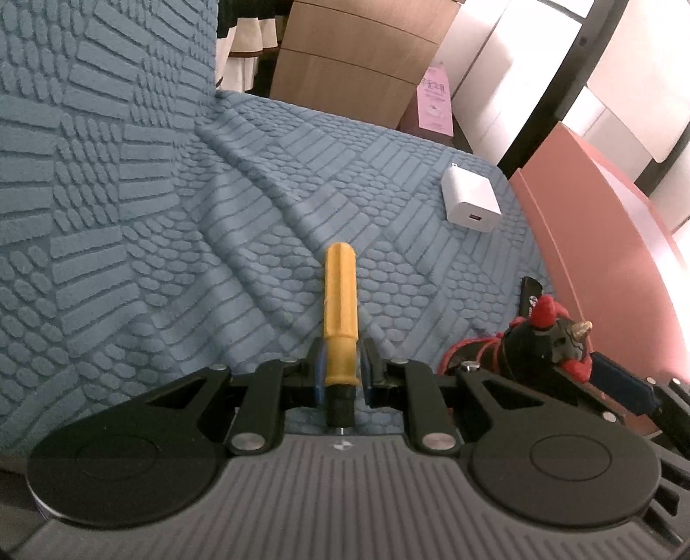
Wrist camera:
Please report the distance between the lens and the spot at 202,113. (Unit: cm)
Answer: I'd estimate 27.4 cm.
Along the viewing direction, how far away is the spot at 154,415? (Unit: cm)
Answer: About 6.1 cm from the camera.
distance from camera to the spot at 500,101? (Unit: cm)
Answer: It's about 94.3 cm away.
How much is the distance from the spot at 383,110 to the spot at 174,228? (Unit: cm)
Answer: It's about 86.1 cm.
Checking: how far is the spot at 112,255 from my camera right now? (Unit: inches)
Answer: It's roughly 6.1 in from the lens.
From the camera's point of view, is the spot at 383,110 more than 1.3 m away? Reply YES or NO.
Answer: NO.
